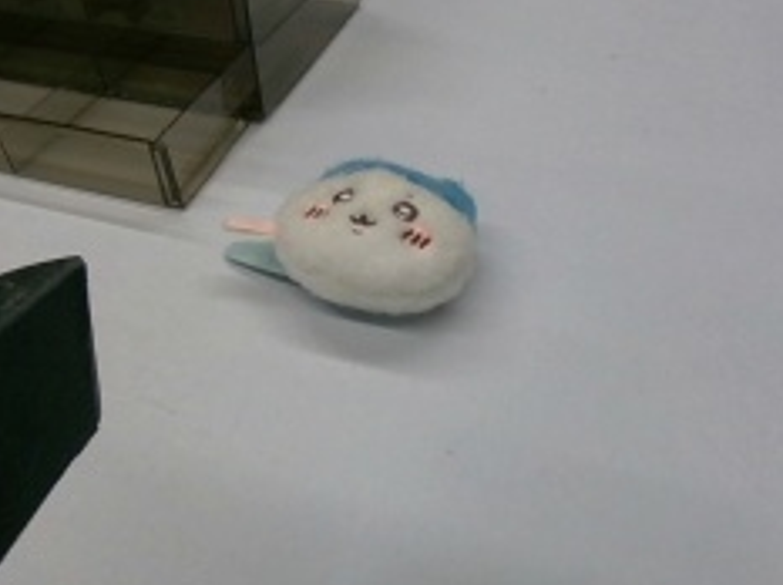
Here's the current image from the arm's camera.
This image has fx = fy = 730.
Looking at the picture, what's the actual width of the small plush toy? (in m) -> about 0.063m
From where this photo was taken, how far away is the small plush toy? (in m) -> about 0.215m
